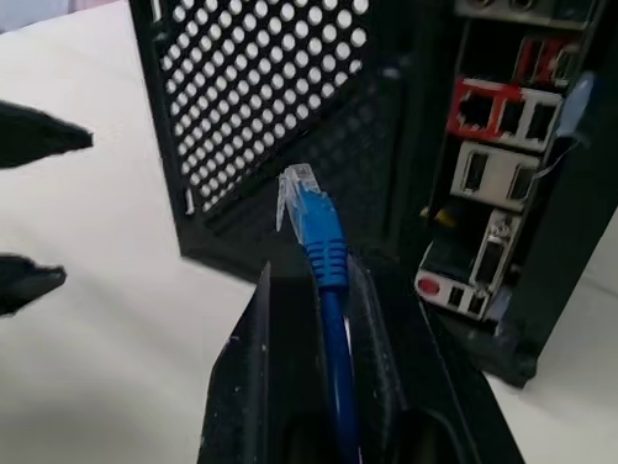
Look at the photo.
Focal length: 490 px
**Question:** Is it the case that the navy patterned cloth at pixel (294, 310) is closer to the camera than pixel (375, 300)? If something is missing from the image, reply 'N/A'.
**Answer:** N/A

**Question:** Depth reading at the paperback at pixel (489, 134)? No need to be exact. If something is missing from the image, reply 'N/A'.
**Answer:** N/A

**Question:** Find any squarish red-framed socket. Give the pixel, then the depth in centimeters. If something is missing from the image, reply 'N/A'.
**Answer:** (480, 109), 16 centimeters

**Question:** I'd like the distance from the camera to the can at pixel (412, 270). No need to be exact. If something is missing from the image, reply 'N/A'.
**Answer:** N/A

